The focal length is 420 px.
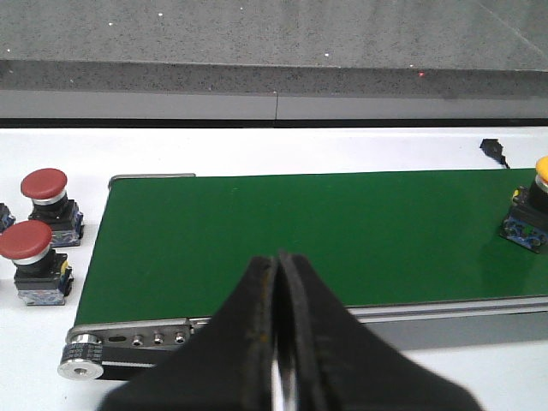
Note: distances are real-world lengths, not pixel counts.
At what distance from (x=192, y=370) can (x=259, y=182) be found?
0.342m

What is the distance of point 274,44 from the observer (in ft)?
1.871

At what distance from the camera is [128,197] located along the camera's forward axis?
0.376m

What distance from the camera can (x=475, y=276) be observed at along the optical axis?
0.333 metres

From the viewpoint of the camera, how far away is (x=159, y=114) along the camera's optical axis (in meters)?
0.569

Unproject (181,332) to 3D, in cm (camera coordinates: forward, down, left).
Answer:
(29.1, 10.1, 6.4)

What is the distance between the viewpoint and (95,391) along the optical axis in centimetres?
31.7

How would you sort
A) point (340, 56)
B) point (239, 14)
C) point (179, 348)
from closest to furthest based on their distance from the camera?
point (179, 348) → point (340, 56) → point (239, 14)

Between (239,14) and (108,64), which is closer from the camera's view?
(108,64)

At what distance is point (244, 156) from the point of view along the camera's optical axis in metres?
0.542

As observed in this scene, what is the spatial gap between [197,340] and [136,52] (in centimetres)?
51.4

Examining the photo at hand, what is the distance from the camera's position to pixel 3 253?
317mm

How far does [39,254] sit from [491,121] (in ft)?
2.006

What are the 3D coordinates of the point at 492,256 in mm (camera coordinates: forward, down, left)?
(350, 58, -180)

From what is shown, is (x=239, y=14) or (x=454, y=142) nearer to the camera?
(x=454, y=142)

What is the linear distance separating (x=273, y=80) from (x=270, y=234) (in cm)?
25.6

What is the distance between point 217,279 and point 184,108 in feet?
1.027

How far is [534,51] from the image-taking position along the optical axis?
2.004 feet

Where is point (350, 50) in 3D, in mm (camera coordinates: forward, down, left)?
(570, -183, -103)

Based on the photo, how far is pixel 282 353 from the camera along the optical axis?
0.353ft

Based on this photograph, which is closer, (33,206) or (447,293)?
(447,293)

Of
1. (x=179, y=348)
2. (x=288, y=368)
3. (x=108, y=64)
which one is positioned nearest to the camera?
(x=179, y=348)

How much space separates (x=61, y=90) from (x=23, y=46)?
0.214 ft
